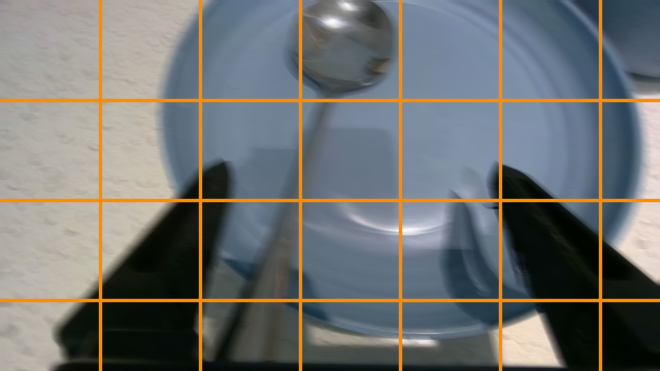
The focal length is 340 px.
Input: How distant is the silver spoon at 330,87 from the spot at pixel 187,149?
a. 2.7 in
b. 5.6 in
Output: a
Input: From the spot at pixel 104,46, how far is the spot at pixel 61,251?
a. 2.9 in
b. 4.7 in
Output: b
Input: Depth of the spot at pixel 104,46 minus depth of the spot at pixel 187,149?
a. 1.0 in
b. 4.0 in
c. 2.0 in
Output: c
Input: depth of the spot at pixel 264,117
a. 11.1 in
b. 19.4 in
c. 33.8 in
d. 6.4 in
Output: d
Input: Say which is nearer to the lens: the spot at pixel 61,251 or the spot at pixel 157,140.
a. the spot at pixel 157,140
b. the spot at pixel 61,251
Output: b
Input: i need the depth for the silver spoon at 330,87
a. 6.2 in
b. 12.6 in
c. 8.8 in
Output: a
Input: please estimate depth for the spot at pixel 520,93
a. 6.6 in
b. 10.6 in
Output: a
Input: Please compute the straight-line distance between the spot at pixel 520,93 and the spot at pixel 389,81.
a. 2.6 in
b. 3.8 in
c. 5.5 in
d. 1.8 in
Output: a
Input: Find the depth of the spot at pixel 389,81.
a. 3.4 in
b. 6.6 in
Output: b
